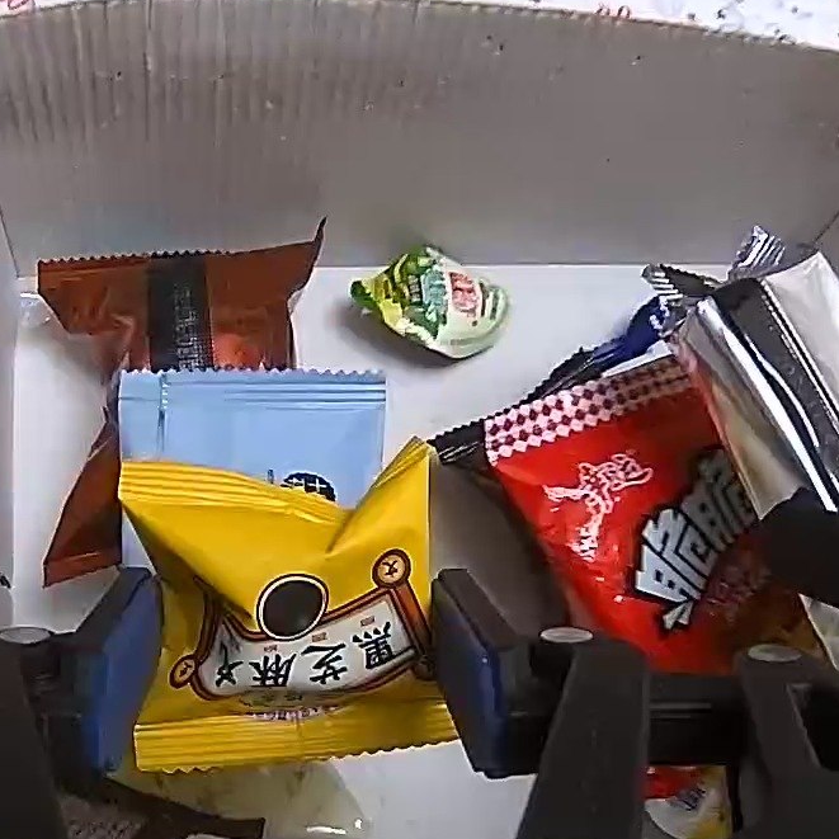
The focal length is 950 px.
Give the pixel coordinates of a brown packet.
177,310
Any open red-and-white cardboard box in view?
Yes.
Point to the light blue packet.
253,427
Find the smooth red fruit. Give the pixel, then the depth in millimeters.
No smooth red fruit in view, so I can't say.
